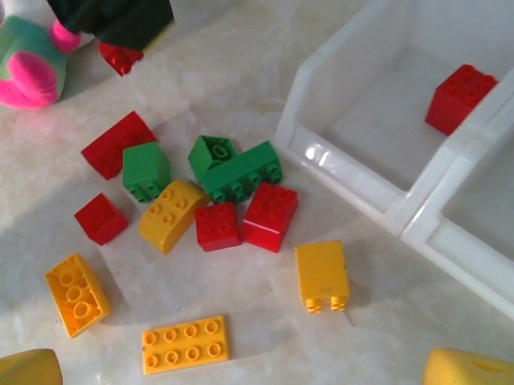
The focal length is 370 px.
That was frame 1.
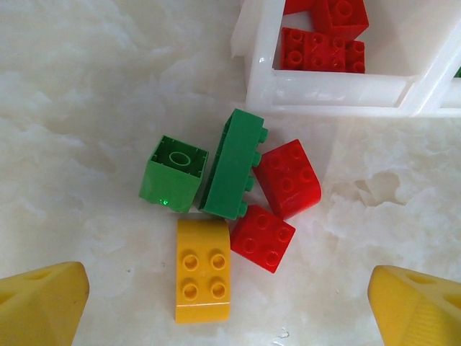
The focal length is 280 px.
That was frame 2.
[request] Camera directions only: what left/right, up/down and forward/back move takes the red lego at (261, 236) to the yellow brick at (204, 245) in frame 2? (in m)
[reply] left: 0.035 metres, down: 0.004 metres, back: 0.006 metres
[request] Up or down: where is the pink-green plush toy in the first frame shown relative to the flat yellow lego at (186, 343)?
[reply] up
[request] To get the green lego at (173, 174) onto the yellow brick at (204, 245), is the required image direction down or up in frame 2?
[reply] down
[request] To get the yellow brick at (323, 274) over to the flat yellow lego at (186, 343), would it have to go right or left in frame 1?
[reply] left
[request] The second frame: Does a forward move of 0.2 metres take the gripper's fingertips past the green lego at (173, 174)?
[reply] yes
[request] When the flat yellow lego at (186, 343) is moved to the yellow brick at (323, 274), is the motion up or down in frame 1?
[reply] up
